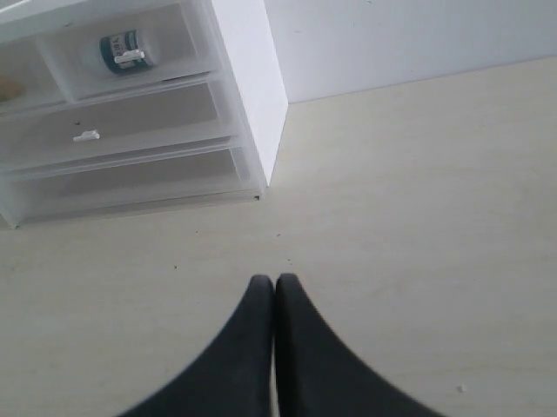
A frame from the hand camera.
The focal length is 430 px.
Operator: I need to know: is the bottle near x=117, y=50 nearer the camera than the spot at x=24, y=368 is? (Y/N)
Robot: N
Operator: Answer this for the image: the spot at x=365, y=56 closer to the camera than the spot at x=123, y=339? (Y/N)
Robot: N
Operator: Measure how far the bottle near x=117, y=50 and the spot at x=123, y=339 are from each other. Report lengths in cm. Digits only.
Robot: 27.3
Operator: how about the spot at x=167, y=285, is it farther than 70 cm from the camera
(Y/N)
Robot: N
